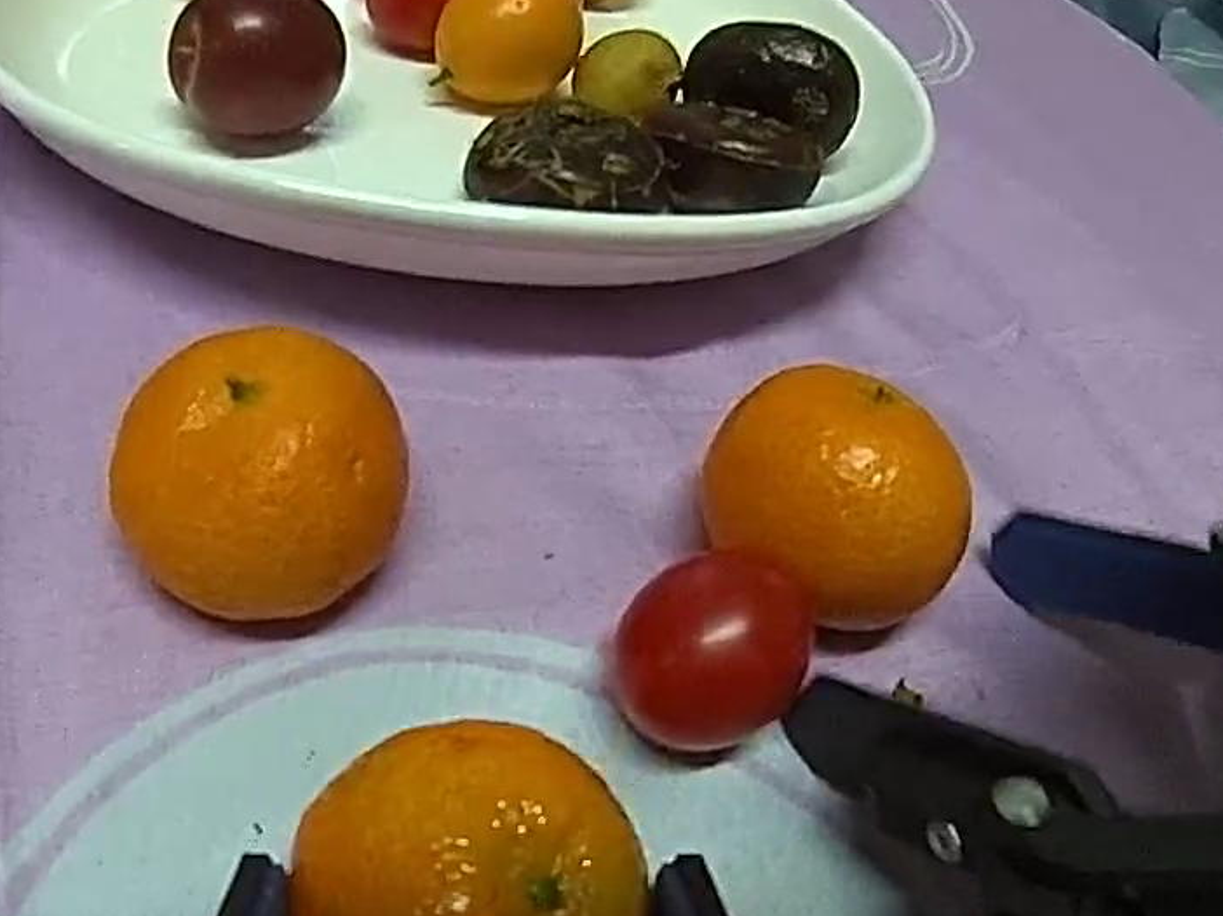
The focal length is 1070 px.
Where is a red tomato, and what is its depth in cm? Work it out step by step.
Pixel: (713, 645)
Endpoints: (619, 706), (804, 595)
Span in pixels = √((804 - 619)² + (706 - 595)²) = 216 px
Actual span ≈ 3.1 cm
Depth = focal length × actual span / span in pixels = 1070 × 3.1 / 216 = 15.4 cm
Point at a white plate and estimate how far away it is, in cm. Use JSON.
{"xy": [75, 0], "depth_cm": 24.6}
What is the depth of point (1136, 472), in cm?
21.5
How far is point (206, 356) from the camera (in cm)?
14.7
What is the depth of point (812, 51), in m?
0.22
